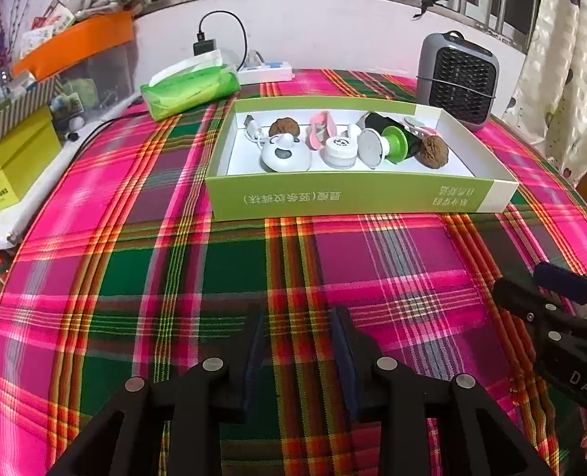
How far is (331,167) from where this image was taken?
212mm

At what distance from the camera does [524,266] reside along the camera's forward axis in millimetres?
146

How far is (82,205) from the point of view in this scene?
0.194 m

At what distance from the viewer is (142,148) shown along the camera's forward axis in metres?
0.252

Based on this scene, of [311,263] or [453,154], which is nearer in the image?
[311,263]

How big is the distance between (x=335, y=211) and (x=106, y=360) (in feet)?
0.550

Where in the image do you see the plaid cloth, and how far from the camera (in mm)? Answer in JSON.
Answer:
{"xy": [384, 264], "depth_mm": 150}

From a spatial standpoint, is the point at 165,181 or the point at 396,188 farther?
the point at 165,181

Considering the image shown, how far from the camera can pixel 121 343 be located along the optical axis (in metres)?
0.115

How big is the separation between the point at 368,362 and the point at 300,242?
0.094 metres

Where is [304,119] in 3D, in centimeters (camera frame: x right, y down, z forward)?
(1.1, -12.6, 26.0)

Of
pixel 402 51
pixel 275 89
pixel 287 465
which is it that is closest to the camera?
pixel 287 465

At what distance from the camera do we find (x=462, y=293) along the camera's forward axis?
5.28 inches

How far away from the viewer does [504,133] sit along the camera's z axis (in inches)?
13.08

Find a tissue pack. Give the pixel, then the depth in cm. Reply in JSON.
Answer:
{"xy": [191, 90], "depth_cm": 30.9}

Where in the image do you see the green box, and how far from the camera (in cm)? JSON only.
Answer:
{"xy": [359, 202], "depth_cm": 16.5}

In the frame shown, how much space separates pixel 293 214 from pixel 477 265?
0.432 feet

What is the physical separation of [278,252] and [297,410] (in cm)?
8.9

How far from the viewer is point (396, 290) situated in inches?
5.43

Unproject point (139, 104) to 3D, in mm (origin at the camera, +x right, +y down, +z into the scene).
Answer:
(-290, -254, 391)

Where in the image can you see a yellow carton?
(7, 170)
